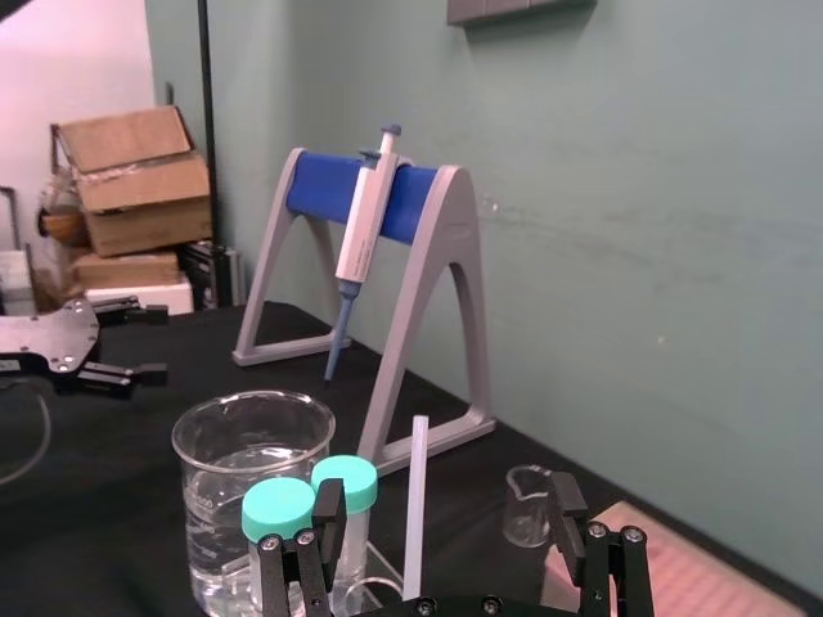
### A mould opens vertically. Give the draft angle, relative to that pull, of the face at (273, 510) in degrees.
88

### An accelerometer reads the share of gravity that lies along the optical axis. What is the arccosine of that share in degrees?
72

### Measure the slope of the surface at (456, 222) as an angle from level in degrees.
89

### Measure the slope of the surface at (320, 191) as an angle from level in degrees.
76

